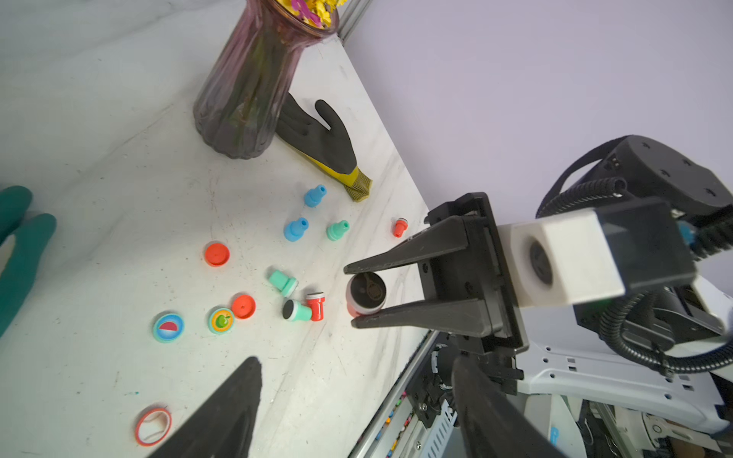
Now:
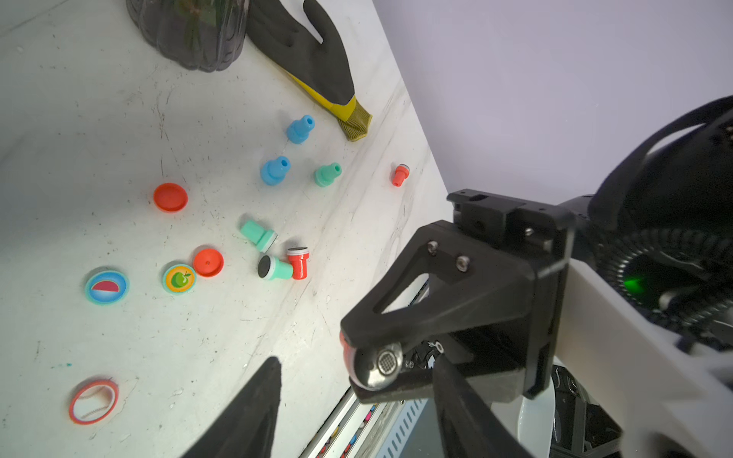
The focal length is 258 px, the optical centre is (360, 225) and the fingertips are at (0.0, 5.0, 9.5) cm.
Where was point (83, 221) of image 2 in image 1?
[154, 275]
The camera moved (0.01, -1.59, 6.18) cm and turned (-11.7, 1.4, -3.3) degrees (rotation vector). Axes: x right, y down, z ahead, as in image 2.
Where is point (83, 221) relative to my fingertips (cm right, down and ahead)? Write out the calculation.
In image 1: (154, 275)
Lens distortion: small
Corrected for the turn = (154, 275) rotated by (11.7, -1.4, 3.3) degrees = (145, 210)
Disparity in x = 145 - 83 = 62 px
Pixels from centre = 145 - 360 = -215 px
Depth = (focal length × move right - pixels from centre × move ahead) / disparity = (258 × 0.01 - (-215) × 6.18) / 62 = (2.58 - (-1328.7)) / 62 = 1331.28 / 62 = 21.5 cm
Right of the camera ≈ -23.3 cm
Down from the camera ≈ -0.3 cm
From the fingertips = (right, down, depth) - fingertips = (-23.3, -0.3, 21.5) - (0.0, 5.0, 9.5) = (-23.3, -5.3, 12.0) cm
Between the fingers? no
